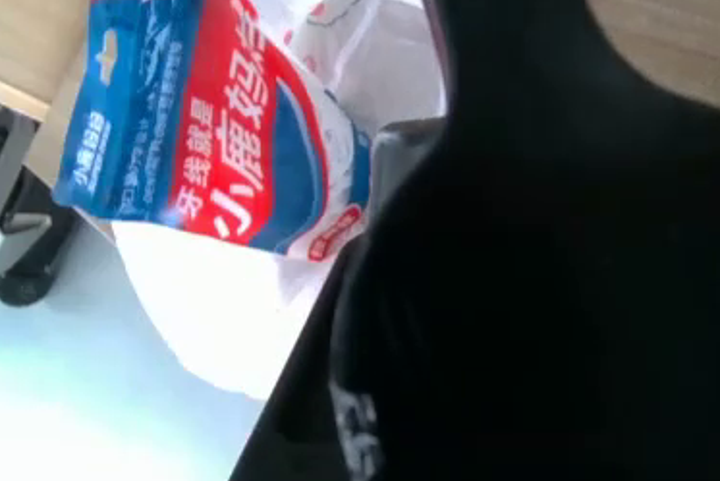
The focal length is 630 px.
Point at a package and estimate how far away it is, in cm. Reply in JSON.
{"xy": [219, 151], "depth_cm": 31.3}
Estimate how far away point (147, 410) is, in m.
1.51
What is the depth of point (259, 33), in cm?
34.6
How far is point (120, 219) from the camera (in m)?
0.28
